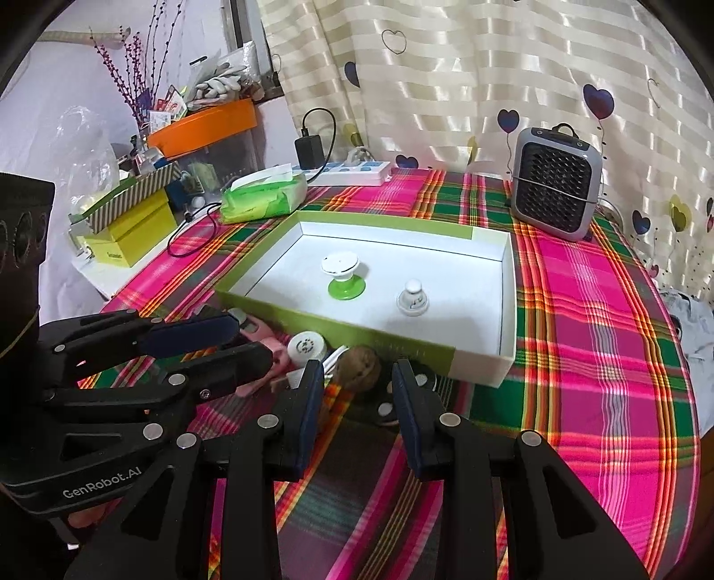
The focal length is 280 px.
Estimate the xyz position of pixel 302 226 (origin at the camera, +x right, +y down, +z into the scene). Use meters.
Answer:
(-0.066, -0.089, 0.327)

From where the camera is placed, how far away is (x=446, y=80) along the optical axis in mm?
344

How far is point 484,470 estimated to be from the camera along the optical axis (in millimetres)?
55

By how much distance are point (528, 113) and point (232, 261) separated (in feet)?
1.71

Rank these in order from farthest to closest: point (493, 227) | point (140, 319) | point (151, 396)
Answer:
point (493, 227) > point (140, 319) > point (151, 396)

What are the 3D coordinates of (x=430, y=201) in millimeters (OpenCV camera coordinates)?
(110, -144, 377)

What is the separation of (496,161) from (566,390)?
1.421ft

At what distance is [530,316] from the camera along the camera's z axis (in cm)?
20.0

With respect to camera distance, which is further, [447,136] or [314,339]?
[447,136]

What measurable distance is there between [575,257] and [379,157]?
416 millimetres

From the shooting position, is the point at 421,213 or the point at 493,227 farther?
the point at 421,213

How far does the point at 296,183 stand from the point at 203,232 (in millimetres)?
181

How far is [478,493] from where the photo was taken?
4.8 centimetres

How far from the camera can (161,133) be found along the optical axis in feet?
1.36

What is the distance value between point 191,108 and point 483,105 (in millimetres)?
547

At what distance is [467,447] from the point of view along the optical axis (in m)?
0.06

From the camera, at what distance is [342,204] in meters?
0.40

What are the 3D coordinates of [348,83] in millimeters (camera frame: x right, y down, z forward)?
(-14, -422, 415)

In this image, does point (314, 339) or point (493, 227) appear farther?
point (493, 227)

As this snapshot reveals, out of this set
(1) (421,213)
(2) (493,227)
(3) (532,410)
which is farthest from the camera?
(1) (421,213)

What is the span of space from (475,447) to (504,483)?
0.066ft

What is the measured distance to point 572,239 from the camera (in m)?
0.26

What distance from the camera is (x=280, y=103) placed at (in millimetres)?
503
